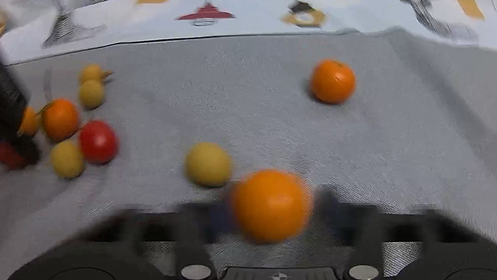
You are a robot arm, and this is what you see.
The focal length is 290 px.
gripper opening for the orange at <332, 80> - 0.038 m
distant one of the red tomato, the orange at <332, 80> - the orange
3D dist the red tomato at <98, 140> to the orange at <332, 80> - 0.188 m
